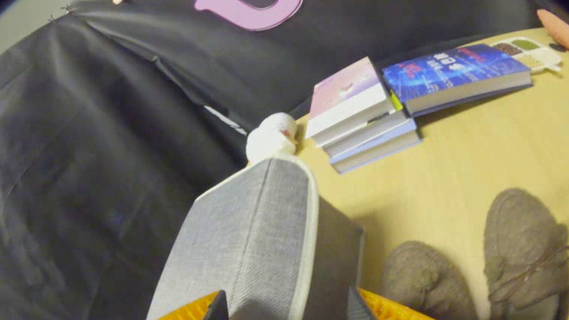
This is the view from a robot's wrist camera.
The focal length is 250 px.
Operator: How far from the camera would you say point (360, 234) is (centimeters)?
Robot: 30.3 centimeters
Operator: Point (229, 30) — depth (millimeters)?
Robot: 692 millimeters
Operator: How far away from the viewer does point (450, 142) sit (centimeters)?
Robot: 30.3 centimeters
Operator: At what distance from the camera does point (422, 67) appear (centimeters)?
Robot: 38.3 centimeters
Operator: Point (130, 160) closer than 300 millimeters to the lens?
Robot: No
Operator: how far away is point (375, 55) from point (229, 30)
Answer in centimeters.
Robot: 46.7 centimeters
